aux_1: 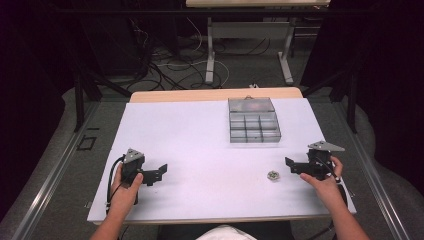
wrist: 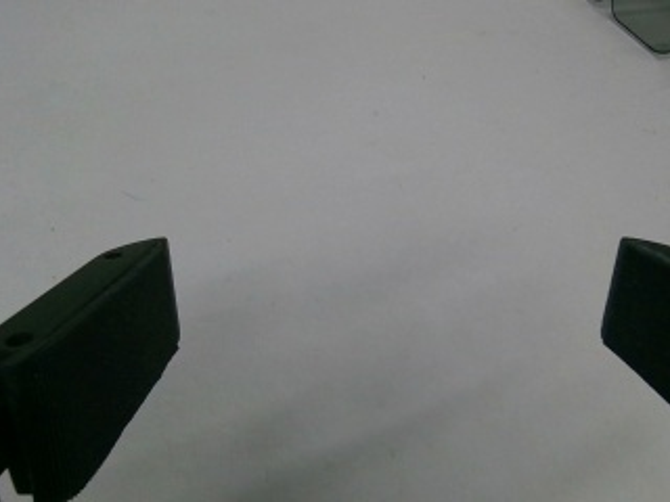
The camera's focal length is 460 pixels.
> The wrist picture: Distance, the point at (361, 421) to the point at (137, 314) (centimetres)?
7.3 centimetres
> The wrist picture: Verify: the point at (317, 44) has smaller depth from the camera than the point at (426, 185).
no
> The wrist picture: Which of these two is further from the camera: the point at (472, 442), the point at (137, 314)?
the point at (472, 442)
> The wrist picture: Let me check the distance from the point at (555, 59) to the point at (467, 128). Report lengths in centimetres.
9.5 centimetres
